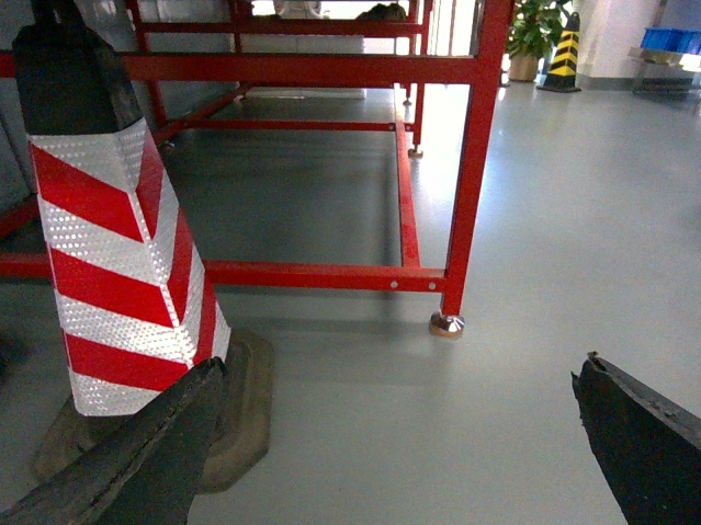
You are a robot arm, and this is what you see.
how far away is the surface at [413, 354] from the camera in this shot
1) 0.939 m
2) 0.631 m

1

Along the viewing direction, how far away is the surface at [98, 472]?
1) 0.014 m
2) 0.146 m
3) 0.067 m
4) 0.031 m

3

What's the camera depth reading for the surface at [55, 40]?
1) 0.491 m
2) 0.229 m

1

Let me know the depth of the surface at [136, 430].
1) 0.119 m
2) 0.186 m
3) 0.077 m

3

In terms of distance to the camera, which is greater: the surface at [120, 212] or the surface at [456, 301]?
1) the surface at [120, 212]
2) the surface at [456, 301]

2

I want to know how far the surface at [255, 384] is from the camera.
1) 1.437 m
2) 0.472 m
3) 0.824 m
4) 0.270 m

3

